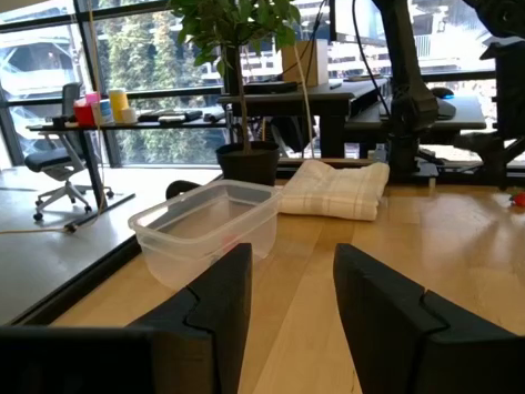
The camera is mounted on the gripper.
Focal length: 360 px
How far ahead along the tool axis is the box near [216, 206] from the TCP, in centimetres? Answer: roughly 38.7 cm
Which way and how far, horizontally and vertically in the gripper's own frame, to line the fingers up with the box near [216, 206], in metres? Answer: 0.078 m left, then 0.135 m down
